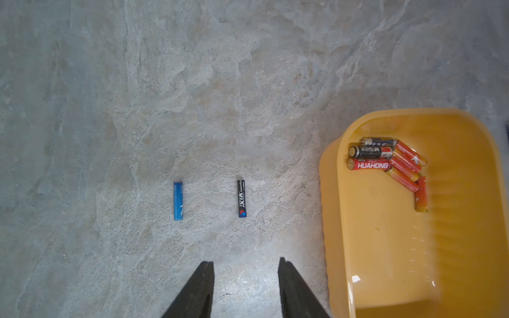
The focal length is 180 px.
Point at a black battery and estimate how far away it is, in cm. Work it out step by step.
Pixel: (241, 198)
Opposite edges: (241, 180), (242, 217)
Size in the image = √((242 − 241)² + (217 − 180)²) = 37 px
Actual size ≈ 4.1 cm
Depth = focal length × actual size / size in the image = 180 × 4.1 / 37 = 19.9 cm
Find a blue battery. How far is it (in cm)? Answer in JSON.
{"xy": [178, 200], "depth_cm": 20.5}
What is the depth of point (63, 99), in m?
0.213
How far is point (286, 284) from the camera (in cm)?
7.5
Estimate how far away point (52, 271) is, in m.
0.200
